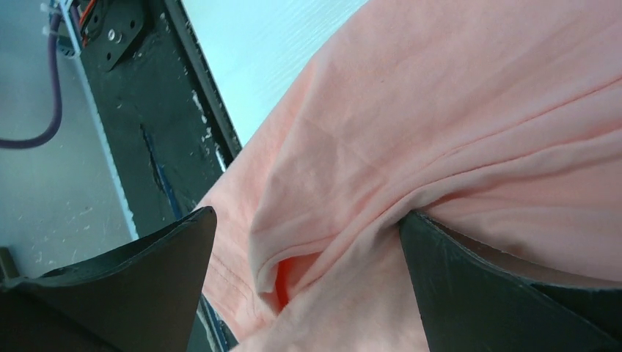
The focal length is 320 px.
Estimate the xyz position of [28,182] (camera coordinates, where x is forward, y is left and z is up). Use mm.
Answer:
(377, 338, -7)

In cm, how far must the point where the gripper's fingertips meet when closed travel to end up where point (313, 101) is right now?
5.5

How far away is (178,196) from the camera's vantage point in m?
0.240

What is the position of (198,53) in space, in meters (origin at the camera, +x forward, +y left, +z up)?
(0.227, 0.080, 0.090)

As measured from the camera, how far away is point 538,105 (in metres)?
0.117

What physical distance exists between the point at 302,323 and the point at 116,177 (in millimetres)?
219

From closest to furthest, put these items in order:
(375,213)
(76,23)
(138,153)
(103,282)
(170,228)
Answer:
(103,282) < (170,228) < (375,213) < (138,153) < (76,23)

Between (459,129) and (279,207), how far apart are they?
90 millimetres

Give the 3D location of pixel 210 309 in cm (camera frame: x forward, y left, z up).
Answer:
(22.3, 7.0, -9.4)

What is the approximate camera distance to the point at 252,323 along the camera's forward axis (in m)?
0.183

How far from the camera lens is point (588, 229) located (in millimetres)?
110

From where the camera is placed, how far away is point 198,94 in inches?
8.97

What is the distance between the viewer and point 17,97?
1.262 ft

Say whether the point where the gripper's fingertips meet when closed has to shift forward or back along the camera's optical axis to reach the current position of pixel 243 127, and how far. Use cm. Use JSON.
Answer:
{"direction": "forward", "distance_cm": 5.7}

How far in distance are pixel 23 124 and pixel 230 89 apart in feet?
1.099

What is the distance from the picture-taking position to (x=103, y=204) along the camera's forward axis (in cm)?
29.3

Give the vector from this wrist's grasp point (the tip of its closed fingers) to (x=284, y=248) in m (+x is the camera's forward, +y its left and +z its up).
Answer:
(0.011, 0.012, -0.019)

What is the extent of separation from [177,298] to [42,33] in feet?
1.306

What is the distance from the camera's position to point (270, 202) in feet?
0.531

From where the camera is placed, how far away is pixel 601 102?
107 millimetres

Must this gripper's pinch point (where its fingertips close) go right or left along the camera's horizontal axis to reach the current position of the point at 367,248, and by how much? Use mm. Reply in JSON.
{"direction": "right", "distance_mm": 27}

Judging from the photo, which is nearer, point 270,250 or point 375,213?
point 375,213

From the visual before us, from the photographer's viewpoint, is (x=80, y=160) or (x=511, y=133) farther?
(x=80, y=160)

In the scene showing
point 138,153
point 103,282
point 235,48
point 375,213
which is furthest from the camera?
point 138,153

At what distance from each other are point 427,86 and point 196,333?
0.225m

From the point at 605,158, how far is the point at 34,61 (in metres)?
0.499

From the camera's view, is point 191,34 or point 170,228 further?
point 191,34
